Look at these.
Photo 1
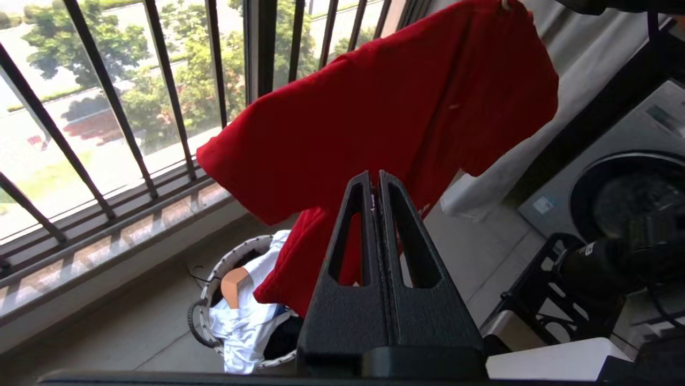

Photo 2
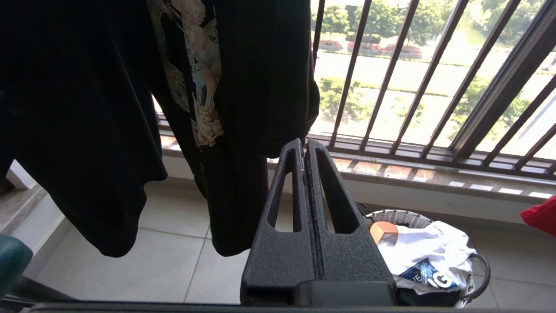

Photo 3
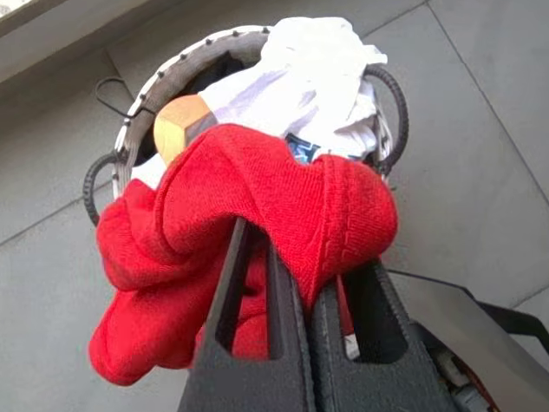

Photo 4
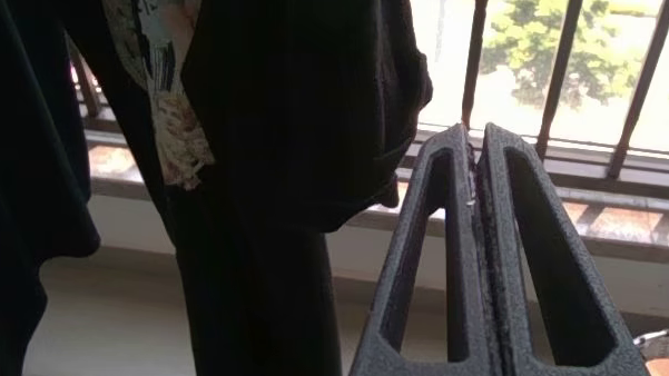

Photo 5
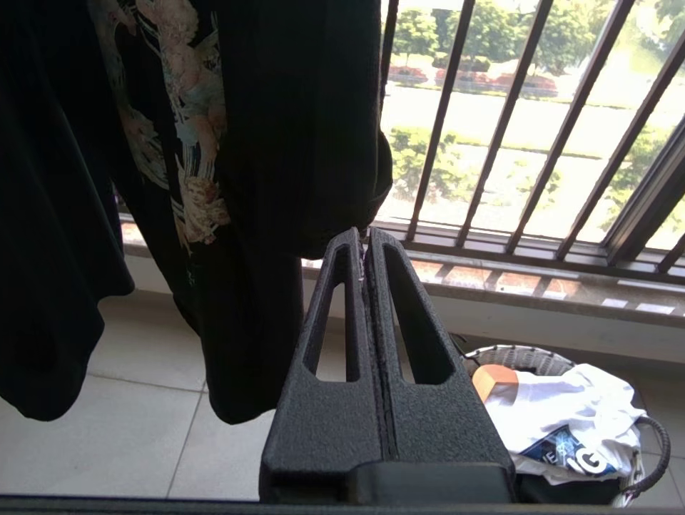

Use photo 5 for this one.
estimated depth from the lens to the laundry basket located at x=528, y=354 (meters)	0.9
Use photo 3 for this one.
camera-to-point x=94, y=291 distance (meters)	1.2
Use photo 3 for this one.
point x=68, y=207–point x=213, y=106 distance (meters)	0.5
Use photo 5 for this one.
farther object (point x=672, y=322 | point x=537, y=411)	point x=672, y=322
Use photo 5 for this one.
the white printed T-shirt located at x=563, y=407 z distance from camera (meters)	0.8
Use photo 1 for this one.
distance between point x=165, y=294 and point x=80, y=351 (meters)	0.3
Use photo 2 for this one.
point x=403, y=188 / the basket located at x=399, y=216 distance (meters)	0.5
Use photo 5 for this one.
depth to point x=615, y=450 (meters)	0.7
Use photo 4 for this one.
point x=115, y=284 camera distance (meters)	1.5
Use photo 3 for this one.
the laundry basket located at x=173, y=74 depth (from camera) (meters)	0.8
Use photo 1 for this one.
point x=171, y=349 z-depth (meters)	1.3
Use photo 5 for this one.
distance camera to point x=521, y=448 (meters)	0.7
